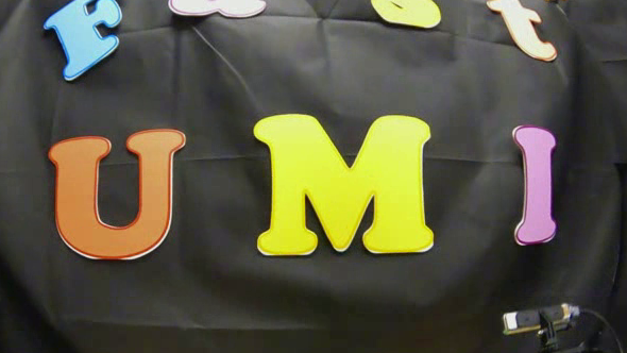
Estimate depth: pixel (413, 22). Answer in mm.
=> It's roughly 765 mm from the lens.
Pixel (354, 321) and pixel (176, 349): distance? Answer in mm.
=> Around 358 mm, point to point.
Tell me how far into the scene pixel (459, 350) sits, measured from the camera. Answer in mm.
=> The camera is 600 mm from pixel (459, 350).
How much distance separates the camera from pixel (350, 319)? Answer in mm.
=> Its depth is about 587 mm.
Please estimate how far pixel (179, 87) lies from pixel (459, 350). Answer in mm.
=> I'd say 878 mm.
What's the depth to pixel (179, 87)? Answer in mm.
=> Roughly 672 mm from the viewpoint.
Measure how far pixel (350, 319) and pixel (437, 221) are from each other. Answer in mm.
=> 278 mm or so.
